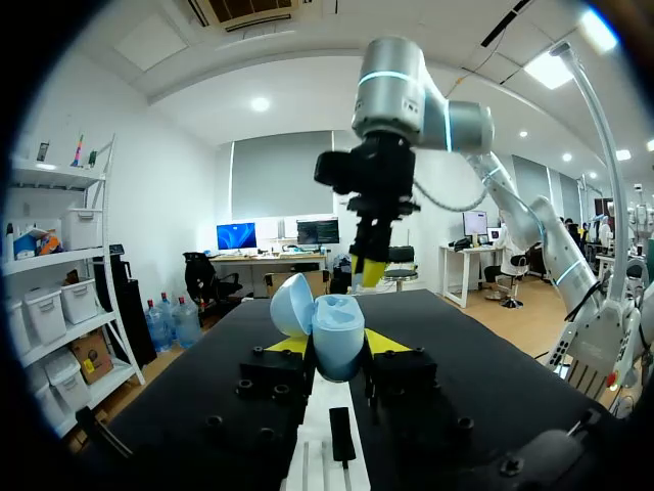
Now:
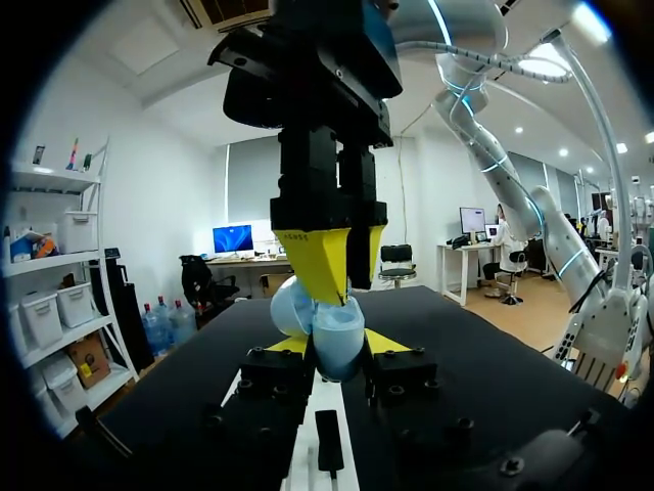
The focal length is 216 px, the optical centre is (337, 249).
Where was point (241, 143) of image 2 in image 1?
[246, 141]
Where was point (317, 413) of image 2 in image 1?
[330, 410]
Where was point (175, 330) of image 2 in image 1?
[178, 327]
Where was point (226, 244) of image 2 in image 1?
[229, 242]
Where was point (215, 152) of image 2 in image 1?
[219, 150]
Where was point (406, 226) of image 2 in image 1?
[409, 227]
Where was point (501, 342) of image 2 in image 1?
[497, 347]
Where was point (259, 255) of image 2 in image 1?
[262, 253]
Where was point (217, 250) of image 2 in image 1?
[220, 246]
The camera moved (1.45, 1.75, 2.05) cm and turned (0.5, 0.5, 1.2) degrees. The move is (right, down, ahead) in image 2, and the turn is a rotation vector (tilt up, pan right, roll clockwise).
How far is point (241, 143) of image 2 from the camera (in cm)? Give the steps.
In image 1: (246, 141)
Lens distortion: too large to triangulate
Estimated depth ≈ 276.3 cm
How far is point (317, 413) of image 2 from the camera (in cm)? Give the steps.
In image 1: (330, 410)
Lens distortion: too large to triangulate
Estimated depth ≈ 15.9 cm
